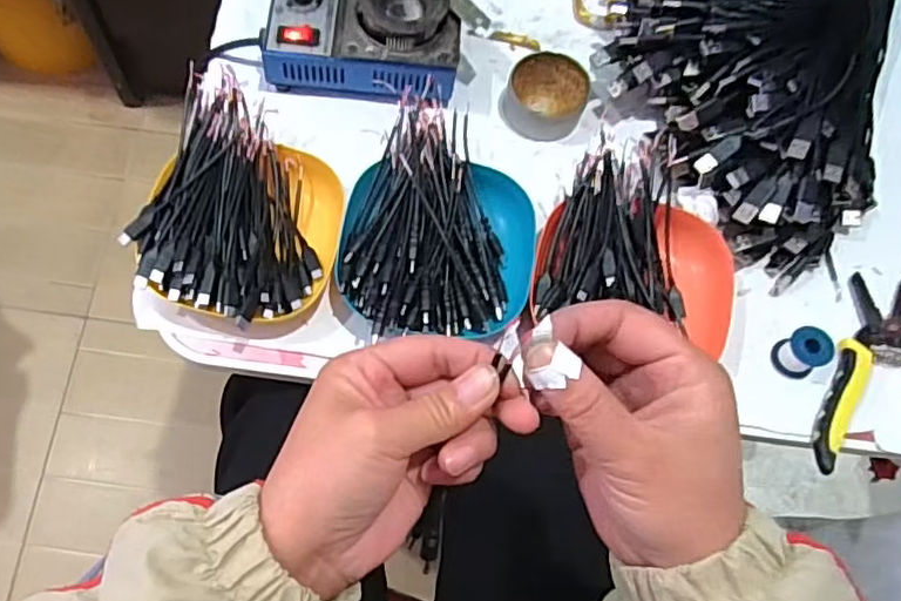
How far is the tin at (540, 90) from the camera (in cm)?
54.2
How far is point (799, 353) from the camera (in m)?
0.467
